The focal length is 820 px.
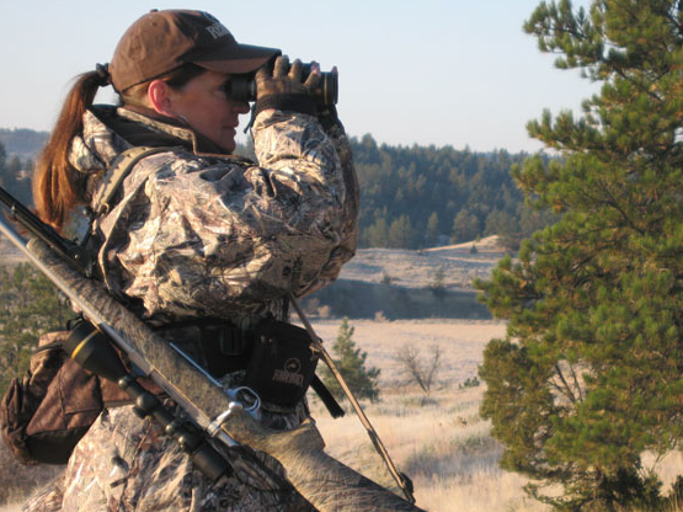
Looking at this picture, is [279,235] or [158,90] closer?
[279,235]

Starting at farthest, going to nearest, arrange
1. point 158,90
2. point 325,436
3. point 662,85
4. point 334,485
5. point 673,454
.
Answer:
point 325,436
point 673,454
point 662,85
point 158,90
point 334,485

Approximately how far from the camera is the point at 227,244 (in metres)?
1.89

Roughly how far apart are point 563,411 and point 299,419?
7.49 meters

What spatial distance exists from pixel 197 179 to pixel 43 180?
66 cm

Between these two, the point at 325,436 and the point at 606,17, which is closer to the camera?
the point at 606,17

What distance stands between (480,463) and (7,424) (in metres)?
12.5

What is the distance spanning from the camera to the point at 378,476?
12.9 meters

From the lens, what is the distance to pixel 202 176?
192 cm

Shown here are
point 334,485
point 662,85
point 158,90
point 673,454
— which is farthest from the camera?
point 673,454

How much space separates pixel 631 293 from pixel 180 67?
6.52 metres

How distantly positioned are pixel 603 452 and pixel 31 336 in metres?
13.4

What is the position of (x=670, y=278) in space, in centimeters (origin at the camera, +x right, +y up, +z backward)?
(315, -22, -769)

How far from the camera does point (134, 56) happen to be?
2.21m

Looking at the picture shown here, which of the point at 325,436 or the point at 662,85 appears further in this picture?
the point at 325,436

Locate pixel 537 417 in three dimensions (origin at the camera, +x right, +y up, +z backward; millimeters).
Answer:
(2202, -1822, -9044)

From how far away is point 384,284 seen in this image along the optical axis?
6799 centimetres

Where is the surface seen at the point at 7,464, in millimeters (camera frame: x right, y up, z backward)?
(-5474, -3435, -13659)

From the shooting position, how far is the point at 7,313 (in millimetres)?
18801

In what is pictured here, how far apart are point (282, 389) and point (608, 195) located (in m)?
7.17

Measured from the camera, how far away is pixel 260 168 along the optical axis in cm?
197

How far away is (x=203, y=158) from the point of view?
2.06 meters

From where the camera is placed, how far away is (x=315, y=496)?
1.86 meters
